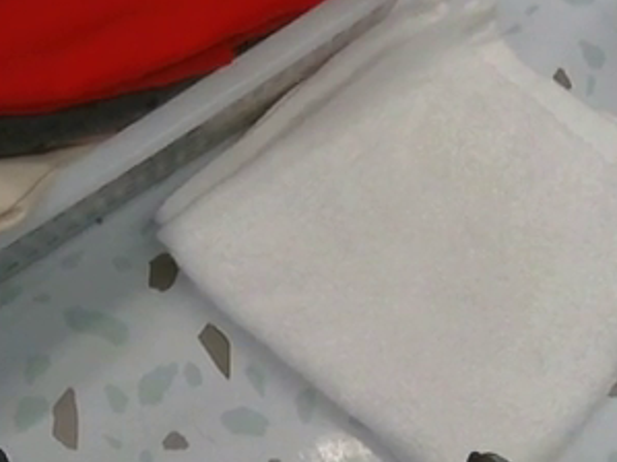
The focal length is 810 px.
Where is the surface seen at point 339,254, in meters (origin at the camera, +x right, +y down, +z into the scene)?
(0.013, 0.011, 0.339)

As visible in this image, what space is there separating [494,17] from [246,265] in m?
0.158

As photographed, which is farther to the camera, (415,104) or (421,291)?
(415,104)

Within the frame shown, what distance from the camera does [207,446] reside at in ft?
1.119

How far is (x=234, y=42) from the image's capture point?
276 millimetres

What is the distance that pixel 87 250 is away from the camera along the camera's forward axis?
0.377 meters

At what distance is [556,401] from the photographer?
31.8cm

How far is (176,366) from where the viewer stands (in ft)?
1.165

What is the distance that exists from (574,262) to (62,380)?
227 millimetres

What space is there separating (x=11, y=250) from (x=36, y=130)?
0.251 feet

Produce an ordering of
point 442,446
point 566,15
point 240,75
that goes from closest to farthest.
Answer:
point 240,75, point 442,446, point 566,15

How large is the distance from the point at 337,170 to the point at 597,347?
0.423 feet

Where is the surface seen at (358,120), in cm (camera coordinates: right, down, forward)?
(2.1, -4.6, 35.5)

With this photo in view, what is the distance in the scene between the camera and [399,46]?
0.369 metres

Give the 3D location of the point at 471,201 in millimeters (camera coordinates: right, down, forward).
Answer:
(68, -12, 346)

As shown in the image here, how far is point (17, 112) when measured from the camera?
0.250 m

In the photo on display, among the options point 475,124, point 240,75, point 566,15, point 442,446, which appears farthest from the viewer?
point 566,15

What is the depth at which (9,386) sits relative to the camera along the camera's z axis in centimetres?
35.3

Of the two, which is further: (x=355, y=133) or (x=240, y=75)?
(x=355, y=133)

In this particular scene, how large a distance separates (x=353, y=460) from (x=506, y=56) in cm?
19.3

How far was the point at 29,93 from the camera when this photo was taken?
9.57 inches

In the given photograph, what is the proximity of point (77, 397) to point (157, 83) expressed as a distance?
156 millimetres

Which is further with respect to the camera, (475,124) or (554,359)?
(475,124)
